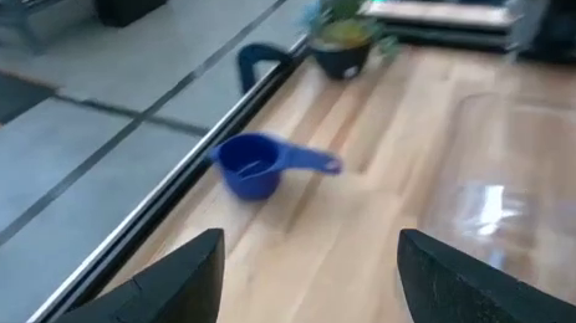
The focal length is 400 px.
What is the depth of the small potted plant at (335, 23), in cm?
60.0
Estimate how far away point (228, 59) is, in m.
2.732
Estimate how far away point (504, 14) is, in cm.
70.7
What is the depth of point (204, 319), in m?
0.086
